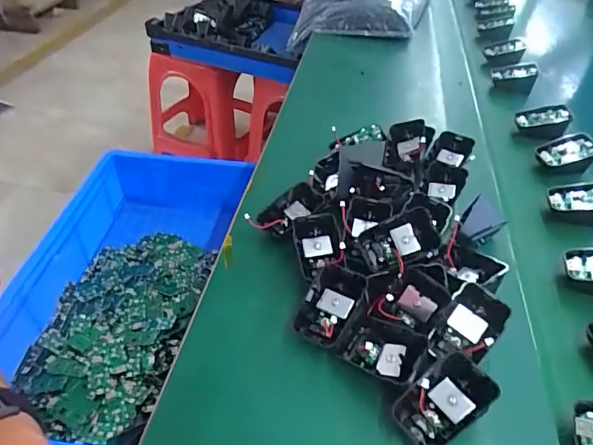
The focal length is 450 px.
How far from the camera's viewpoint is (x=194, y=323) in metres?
0.415

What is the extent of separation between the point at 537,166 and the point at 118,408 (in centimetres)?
69.0

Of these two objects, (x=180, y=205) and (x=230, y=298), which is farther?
(x=180, y=205)

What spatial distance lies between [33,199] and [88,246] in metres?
0.903

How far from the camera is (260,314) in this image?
0.407 meters

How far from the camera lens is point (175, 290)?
0.867 m

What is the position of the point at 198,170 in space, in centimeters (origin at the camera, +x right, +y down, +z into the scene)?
(-22.6, -11.9, 104.4)

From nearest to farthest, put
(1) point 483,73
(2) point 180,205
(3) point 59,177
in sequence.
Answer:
1. (1) point 483,73
2. (2) point 180,205
3. (3) point 59,177

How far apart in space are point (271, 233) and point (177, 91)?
5.480 ft

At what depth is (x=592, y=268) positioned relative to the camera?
17.34 inches

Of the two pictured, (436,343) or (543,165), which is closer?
(436,343)

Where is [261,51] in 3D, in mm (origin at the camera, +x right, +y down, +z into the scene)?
(-97, -473, 1257)

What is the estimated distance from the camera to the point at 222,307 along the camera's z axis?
423 millimetres

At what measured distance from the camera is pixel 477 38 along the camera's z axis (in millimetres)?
1019

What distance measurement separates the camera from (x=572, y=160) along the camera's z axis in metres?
0.585

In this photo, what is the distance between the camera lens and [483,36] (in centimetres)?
101.8

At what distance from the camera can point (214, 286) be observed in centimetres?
44.6

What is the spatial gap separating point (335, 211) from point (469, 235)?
0.131 m

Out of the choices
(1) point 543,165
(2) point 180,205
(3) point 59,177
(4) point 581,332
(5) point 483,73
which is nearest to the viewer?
(4) point 581,332

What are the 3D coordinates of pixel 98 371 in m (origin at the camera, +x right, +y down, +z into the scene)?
(-0.311, 0.235, 0.714)

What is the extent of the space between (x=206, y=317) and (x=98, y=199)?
0.646 meters

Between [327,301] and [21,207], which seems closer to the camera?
[327,301]

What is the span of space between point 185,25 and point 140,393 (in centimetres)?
110.7
